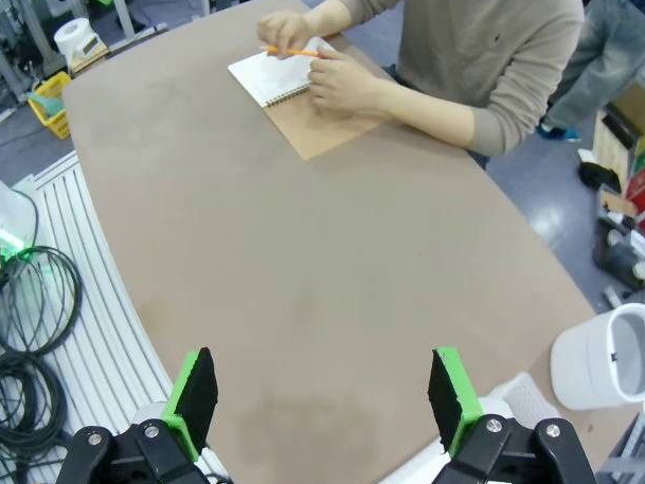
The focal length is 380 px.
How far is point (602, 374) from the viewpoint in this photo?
370 millimetres

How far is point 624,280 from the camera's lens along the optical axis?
5.005 ft

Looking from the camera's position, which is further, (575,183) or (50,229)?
(575,183)

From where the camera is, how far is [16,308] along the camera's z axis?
606 millimetres

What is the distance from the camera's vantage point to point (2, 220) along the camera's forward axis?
578mm

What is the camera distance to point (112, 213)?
55.3 cm

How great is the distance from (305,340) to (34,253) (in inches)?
24.22

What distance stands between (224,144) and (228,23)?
0.372 m

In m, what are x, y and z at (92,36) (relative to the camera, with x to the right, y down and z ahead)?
(-1.129, -1.013, 1.461)

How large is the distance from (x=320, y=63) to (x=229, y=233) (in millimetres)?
307

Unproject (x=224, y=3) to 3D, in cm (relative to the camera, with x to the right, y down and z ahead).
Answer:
(-53.3, -128.4, 175.4)

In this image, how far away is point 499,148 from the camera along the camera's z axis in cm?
62.6

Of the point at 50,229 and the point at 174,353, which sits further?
the point at 50,229

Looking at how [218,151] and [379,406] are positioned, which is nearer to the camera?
[379,406]

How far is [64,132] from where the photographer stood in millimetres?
1609

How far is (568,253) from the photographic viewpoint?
1.607m

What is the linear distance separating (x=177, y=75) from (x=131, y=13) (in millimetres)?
2194

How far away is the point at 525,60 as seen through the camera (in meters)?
0.568

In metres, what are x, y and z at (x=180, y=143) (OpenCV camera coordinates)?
(-0.242, -0.169, 0.615)

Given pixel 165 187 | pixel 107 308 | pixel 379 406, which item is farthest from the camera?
pixel 107 308

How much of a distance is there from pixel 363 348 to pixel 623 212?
1.953 meters

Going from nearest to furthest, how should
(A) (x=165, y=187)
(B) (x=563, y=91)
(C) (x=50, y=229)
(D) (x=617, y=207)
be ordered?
1. (A) (x=165, y=187)
2. (C) (x=50, y=229)
3. (D) (x=617, y=207)
4. (B) (x=563, y=91)

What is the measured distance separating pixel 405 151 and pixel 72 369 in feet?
2.347
